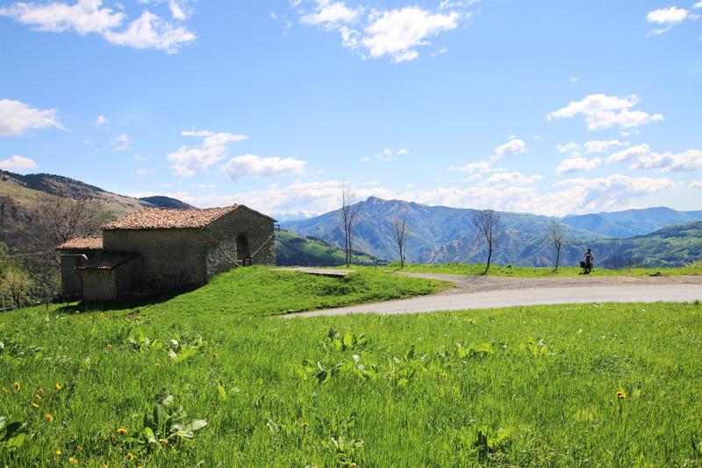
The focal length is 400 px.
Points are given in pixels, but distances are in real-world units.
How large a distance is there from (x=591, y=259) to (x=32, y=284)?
79903 mm

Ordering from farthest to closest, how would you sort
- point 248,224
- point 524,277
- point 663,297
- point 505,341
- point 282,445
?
1. point 248,224
2. point 524,277
3. point 663,297
4. point 505,341
5. point 282,445

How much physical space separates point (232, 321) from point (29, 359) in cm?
535

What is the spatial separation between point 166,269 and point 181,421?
40.7m

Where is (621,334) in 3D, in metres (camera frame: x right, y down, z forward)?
(6.49, 2.42, 9.53)

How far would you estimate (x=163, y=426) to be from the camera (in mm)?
3713

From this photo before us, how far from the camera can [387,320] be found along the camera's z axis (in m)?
12.3

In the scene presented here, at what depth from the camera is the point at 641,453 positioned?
151 inches

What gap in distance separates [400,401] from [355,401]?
1.78 ft

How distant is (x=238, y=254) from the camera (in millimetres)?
45906

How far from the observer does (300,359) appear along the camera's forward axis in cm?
645

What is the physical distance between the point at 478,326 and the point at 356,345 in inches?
195

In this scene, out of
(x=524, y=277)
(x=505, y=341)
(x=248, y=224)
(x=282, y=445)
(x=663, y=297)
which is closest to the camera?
(x=282, y=445)

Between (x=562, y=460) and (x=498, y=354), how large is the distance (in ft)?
11.8

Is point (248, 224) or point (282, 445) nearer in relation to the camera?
point (282, 445)

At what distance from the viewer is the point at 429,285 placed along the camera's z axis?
3194 centimetres

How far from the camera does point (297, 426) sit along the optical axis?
4.12m

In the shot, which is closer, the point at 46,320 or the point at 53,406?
the point at 53,406

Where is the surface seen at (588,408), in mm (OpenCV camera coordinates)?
(2864, 2107, 4801)

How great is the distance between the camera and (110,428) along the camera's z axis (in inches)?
146

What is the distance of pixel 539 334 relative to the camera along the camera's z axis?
9492 mm

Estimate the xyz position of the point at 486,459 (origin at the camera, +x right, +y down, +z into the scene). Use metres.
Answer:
(1.25, 2.09, 3.68)

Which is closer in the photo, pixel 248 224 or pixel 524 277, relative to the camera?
pixel 524 277
